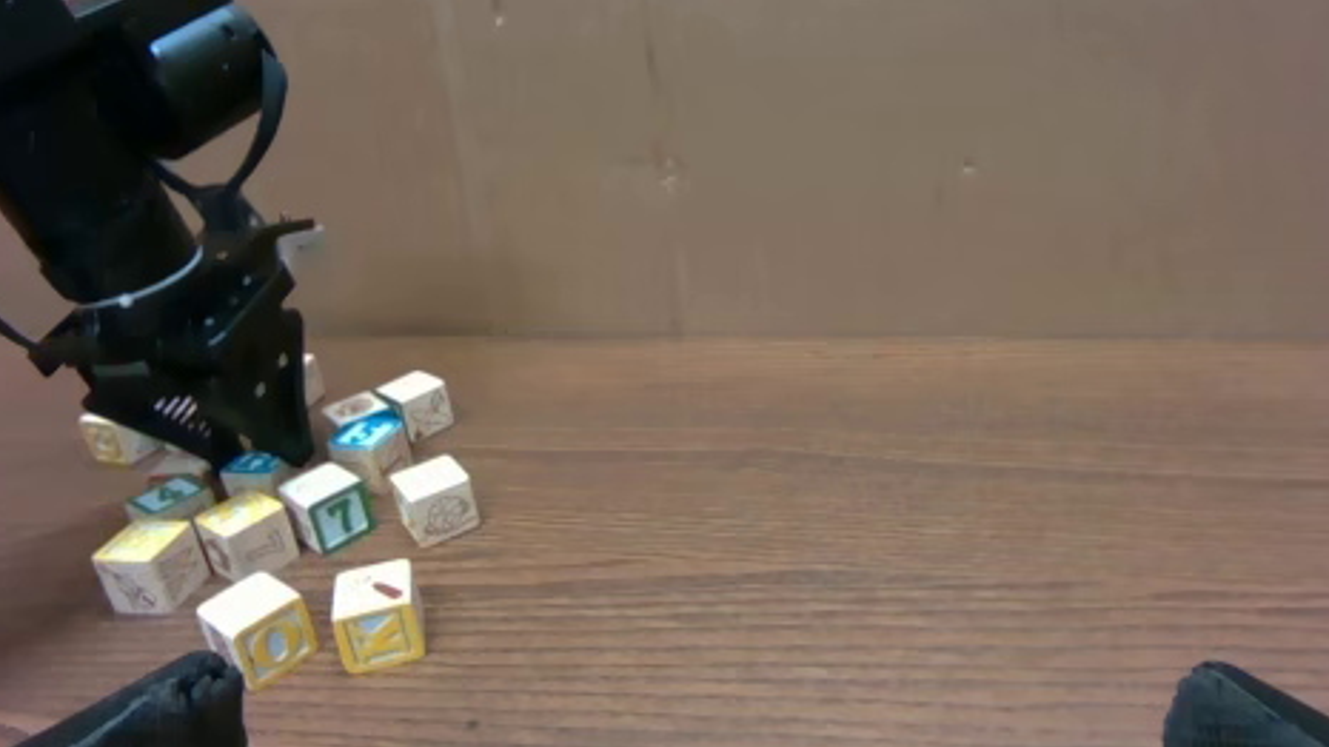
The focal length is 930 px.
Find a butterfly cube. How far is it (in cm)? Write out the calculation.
Position in the image: (149, 560)
Edges: (136, 522), (166, 612)
Size in the image = sqrt((166 - 136)^2 + (612 - 522)^2) = 95 px
Real size ≈ 4.5 cm
Distance from the camera = focal length * real size / size in the image = 930 * 4.5 / 95 = 44.1 cm
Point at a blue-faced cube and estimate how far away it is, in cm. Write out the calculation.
Position in the image: (326, 494)
Edges: (312, 468), (347, 543)
Size in the image = sqrt((347 - 312)^2 + (543 - 468)^2) = 83 px
Real size ≈ 4.1 cm
Distance from the camera = focal length * real size / size in the image = 930 * 4.1 / 83 = 45.9 cm
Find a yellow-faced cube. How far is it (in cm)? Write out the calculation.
Position in the image: (377, 614)
Edges: (367, 569), (388, 666)
Size in the image = sqrt((388 - 367)^2 + (666 - 569)^2) = 99 px
Real size ≈ 4.0 cm
Distance from the camera = focal length * real size / size in the image = 930 * 4.0 / 99 = 37.6 cm
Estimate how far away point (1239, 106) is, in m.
0.525
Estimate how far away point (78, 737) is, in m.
0.073
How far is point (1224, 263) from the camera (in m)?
0.563
